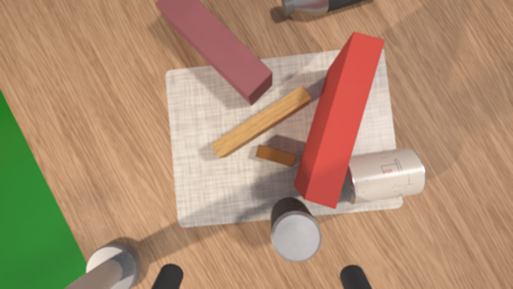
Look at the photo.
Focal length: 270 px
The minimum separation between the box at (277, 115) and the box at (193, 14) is 1 in.
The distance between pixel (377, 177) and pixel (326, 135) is 5 in.
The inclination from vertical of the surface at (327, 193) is 90 degrees.
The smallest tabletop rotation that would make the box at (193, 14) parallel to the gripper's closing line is 45 degrees.
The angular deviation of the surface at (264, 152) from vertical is 90 degrees.
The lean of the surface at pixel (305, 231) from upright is 90 degrees.
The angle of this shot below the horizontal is 86 degrees.
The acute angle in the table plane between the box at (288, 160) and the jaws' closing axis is 16 degrees.
